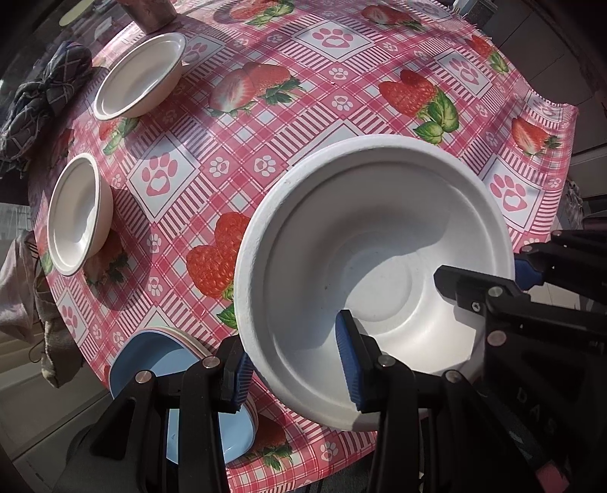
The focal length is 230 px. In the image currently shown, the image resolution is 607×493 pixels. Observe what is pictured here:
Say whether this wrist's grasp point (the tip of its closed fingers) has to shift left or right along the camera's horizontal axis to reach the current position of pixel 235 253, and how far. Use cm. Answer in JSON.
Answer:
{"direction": "left", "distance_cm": 5.1}

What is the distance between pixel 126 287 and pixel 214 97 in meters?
0.216

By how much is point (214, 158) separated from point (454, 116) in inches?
9.75

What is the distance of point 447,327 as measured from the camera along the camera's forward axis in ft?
0.358

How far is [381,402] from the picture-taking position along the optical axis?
62 mm

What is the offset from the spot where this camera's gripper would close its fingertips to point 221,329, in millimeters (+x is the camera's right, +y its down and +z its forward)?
(-66, 28, 59)

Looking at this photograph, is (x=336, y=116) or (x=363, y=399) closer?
(x=363, y=399)

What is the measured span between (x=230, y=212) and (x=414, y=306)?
15.4 centimetres

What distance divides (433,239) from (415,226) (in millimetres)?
13

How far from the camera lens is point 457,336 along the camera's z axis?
103 millimetres

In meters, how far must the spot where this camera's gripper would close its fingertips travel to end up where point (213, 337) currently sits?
0.103

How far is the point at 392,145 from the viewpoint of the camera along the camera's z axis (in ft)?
0.261

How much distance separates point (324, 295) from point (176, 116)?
22.8 centimetres

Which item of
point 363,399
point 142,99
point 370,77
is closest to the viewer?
point 363,399

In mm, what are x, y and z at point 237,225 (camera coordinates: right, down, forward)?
(-49, -26, 186)

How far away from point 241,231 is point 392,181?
0.127m

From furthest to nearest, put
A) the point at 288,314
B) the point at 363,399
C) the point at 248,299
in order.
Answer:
the point at 288,314 → the point at 248,299 → the point at 363,399

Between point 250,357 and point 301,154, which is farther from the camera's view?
point 301,154

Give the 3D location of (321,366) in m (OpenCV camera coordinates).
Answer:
(0.012, 0.056, 0.112)

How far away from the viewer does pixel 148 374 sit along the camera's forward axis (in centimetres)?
6.3

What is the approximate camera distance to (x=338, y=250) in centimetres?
12.5

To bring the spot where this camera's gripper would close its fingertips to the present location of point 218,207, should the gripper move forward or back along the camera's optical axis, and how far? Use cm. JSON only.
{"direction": "forward", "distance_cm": 5.6}

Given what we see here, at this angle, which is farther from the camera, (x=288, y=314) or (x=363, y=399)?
(x=288, y=314)

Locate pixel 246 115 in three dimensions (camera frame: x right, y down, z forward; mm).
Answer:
(-49, -133, 185)

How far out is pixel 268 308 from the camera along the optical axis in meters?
0.097

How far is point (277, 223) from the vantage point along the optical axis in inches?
3.54

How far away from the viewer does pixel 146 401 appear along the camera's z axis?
5.1cm
